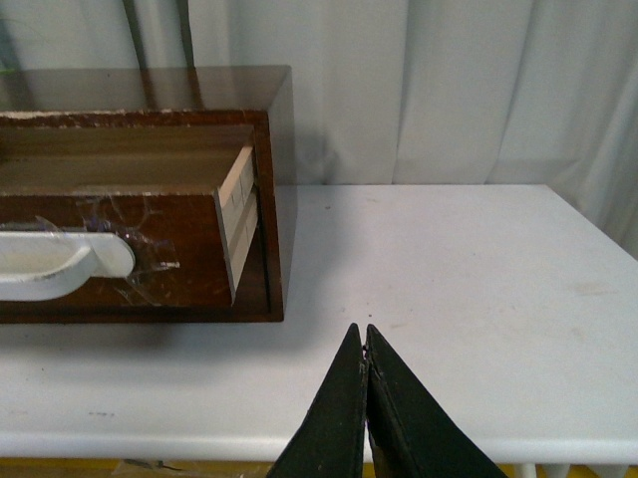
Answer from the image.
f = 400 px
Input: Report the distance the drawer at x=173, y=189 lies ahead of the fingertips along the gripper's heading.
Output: About 4.6 inches
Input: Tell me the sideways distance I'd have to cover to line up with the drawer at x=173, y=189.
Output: 3.3 inches left
